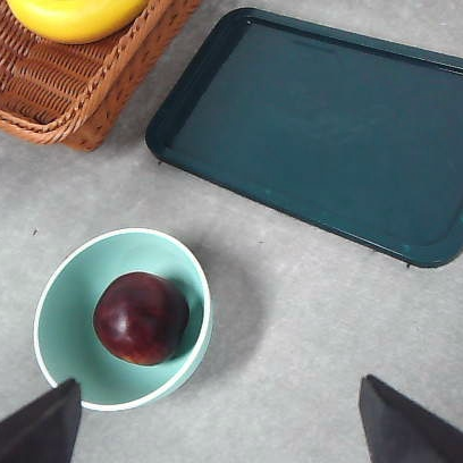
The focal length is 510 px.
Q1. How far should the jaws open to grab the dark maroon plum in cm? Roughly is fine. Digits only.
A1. 6

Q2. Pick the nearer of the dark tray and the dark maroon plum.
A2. dark maroon plum

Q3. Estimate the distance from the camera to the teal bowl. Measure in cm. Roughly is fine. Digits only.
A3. 35

